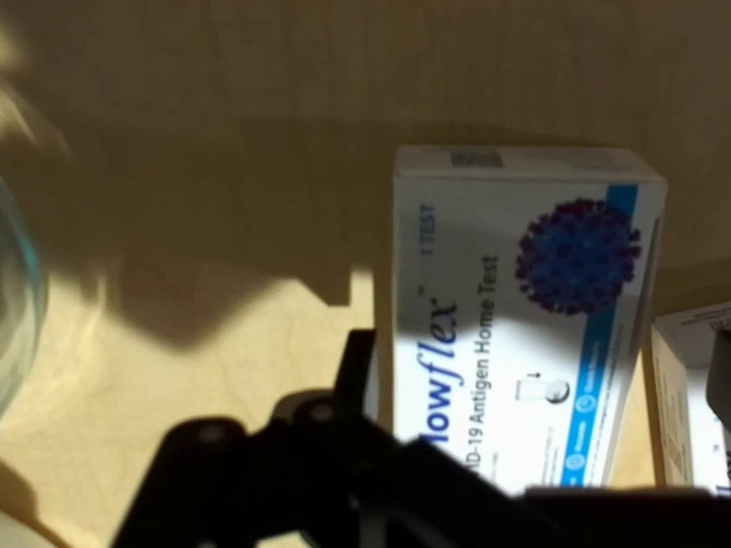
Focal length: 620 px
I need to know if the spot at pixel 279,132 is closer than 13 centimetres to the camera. no
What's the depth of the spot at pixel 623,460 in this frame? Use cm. about 21.5 centimetres
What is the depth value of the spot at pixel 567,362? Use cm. about 16.2 centimetres
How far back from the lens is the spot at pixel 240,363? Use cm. about 20.7 centimetres
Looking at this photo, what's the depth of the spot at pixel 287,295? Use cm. about 19.4 centimetres
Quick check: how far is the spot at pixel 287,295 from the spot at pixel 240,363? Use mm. about 31 millimetres
